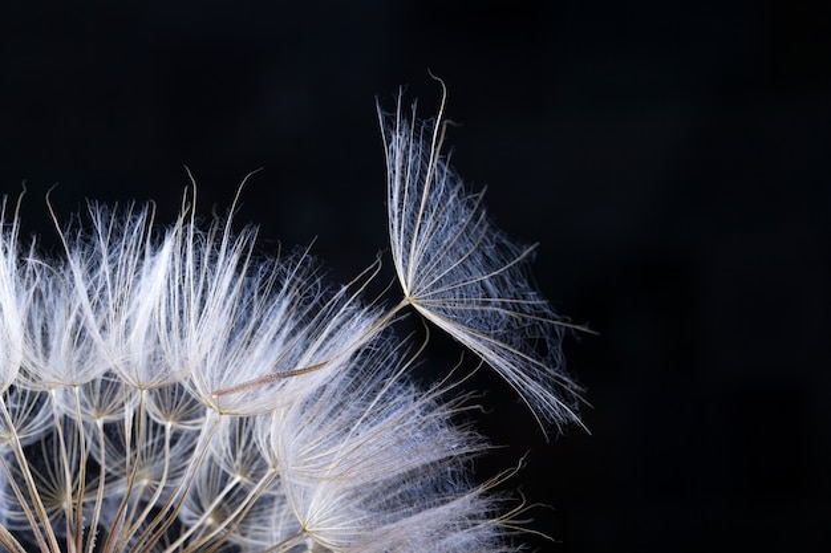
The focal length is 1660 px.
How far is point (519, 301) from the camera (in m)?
0.152
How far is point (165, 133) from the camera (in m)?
0.197
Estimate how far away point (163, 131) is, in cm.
19.7
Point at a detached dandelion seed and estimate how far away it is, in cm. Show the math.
Location: (471, 269)
Edge pixels: (381, 116), (562, 423)
Size in the image = √((562 − 381)² + (423 − 116)²) = 356 px
Actual size ≈ 3.2 cm
Depth = focal length × actual size ÷ size in the image = 1660 × 3.2 ÷ 356 = 14.9 cm
